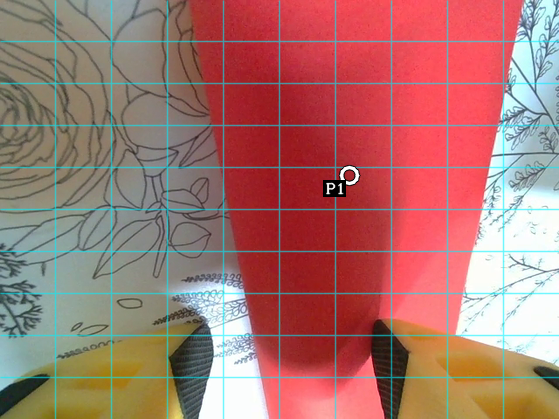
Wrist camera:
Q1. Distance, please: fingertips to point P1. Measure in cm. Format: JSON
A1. {"result_cm": 4.7}

